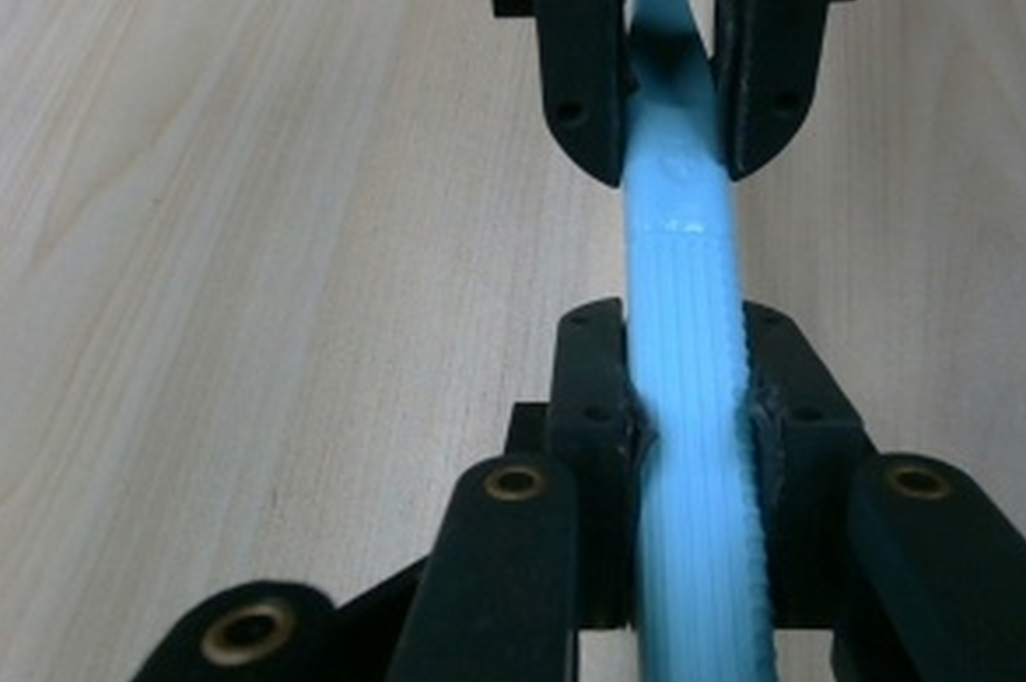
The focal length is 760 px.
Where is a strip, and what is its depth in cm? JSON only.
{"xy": [684, 396], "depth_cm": 8.0}
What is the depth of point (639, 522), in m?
0.076
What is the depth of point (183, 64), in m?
0.188
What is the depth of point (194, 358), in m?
0.149
